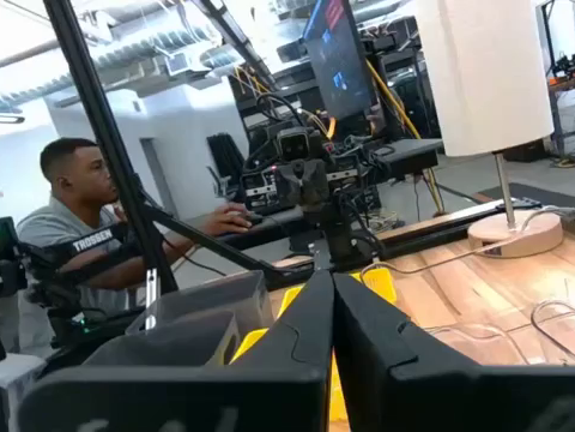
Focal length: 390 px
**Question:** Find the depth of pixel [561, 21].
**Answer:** It's roughly 364.2 centimetres from the lens.

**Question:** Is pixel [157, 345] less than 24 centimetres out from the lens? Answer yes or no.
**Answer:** no

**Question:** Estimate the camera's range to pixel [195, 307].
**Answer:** Roughly 70.2 centimetres from the viewpoint.

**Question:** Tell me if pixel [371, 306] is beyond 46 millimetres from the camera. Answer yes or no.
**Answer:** yes

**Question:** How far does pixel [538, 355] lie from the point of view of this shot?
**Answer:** 36.5 centimetres from the camera.

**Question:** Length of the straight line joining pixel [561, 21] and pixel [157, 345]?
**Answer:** 468.3 centimetres or so.

